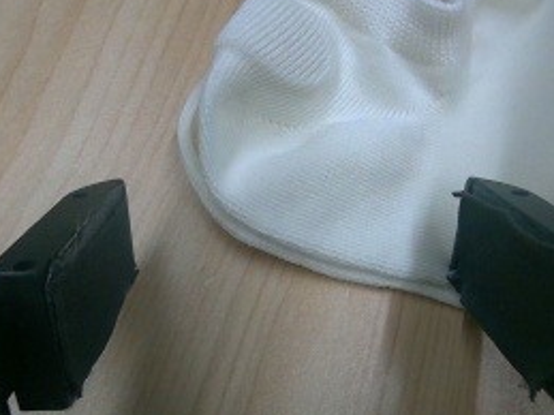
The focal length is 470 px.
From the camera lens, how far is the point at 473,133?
0.362ft

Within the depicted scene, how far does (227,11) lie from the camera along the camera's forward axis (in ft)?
0.460

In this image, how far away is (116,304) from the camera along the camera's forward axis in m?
0.083

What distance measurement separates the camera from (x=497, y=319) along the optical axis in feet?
0.271

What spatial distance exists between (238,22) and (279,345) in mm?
66

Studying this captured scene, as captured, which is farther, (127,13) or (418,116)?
(127,13)

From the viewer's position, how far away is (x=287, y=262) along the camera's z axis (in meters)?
0.105

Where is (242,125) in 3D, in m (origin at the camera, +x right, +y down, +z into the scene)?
(-0.007, -0.017, 0.095)

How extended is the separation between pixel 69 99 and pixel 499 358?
4.77 inches

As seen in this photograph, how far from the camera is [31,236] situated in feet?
0.231

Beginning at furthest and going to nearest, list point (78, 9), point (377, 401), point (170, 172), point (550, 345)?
point (78, 9)
point (170, 172)
point (377, 401)
point (550, 345)

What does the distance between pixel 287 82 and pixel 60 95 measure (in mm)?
66

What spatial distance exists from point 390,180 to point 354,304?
28 mm

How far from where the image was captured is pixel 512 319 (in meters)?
0.079

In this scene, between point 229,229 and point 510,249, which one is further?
point 229,229

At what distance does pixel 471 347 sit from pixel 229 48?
7.9 cm

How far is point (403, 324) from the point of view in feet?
0.327

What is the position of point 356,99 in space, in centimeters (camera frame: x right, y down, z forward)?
(1.7, -2.4, 10.4)

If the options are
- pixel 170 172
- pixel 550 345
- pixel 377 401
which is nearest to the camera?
pixel 550 345

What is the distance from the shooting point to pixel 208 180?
0.305 feet

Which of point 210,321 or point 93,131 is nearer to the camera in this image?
point 210,321

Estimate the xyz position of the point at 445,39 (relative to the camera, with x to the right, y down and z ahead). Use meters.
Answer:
(0.038, -0.038, 0.108)

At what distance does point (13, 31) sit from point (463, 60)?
123mm
